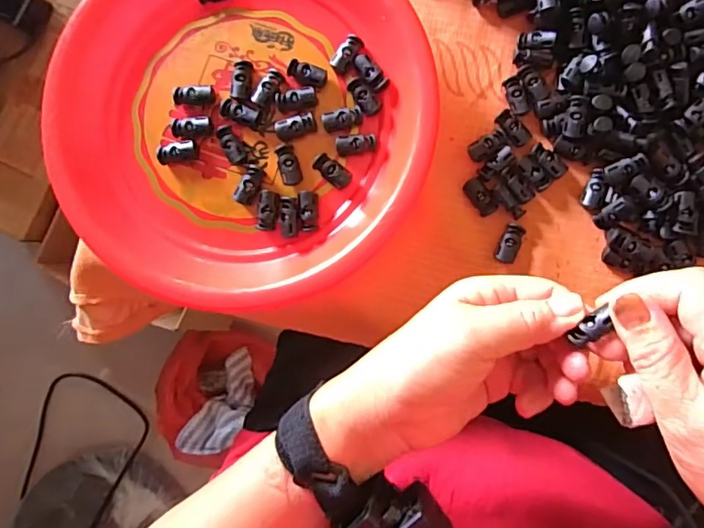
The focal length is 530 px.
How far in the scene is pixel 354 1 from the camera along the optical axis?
345 mm

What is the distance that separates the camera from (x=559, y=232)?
1.164 ft

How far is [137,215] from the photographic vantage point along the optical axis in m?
0.368

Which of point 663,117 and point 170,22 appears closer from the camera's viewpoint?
point 663,117

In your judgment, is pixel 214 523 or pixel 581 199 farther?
pixel 581 199

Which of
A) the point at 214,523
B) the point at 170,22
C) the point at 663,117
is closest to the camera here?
the point at 214,523

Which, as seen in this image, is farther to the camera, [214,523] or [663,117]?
[663,117]

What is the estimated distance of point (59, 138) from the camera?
0.358m

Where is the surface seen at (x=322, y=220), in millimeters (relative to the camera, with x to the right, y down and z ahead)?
(-20, -31, 360)

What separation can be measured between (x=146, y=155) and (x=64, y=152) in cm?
5.2

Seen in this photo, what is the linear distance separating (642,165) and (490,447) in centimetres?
21.6

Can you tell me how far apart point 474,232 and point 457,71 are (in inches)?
4.57

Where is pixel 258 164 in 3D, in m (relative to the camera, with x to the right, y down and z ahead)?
(-0.064, -0.070, 0.360)

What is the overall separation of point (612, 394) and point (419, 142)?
0.594 feet

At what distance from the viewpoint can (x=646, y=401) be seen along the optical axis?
0.791ft

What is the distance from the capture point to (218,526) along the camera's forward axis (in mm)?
287

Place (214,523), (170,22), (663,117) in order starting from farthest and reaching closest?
(170,22) > (663,117) > (214,523)

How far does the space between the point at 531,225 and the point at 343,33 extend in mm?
186

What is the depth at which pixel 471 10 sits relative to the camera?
0.361m

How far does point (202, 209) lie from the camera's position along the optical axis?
0.368 m

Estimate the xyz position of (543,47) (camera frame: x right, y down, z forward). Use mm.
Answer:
(130, -148, 341)

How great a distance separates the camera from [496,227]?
357mm

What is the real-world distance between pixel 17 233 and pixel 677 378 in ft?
2.620
